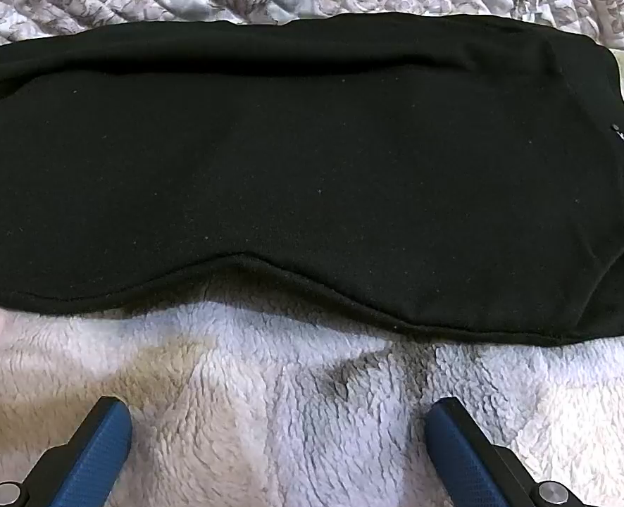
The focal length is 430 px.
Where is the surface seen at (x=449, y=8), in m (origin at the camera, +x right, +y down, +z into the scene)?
(0.150, -0.262, 0.393)

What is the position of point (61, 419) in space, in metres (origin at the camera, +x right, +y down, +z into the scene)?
(-0.071, 0.047, 0.102)

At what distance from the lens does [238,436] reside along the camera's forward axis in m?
0.105

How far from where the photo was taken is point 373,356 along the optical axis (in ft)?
0.408

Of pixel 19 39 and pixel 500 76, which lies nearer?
pixel 500 76

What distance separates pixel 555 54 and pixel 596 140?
0.297ft

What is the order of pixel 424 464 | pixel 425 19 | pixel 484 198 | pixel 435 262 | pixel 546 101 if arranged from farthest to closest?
pixel 425 19
pixel 546 101
pixel 484 198
pixel 435 262
pixel 424 464

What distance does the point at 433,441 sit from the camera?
0.102 meters

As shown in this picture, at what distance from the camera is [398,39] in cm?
27.2

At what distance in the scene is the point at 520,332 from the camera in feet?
0.405

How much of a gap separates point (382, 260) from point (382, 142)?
0.083 metres

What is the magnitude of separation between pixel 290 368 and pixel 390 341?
32 millimetres

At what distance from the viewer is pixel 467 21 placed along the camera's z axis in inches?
13.04

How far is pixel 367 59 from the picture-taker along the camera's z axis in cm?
25.2

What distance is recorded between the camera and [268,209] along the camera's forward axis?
14.8 cm

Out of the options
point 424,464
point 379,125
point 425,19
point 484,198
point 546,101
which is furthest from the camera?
point 425,19

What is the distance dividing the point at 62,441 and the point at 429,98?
234 millimetres

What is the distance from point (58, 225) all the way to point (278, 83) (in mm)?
150

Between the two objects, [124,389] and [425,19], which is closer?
[124,389]

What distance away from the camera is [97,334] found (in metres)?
0.124

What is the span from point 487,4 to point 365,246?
1.343ft

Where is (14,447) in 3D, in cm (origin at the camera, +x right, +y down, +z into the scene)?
(-8.5, 5.4, 9.3)

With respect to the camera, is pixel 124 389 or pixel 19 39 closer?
pixel 124 389
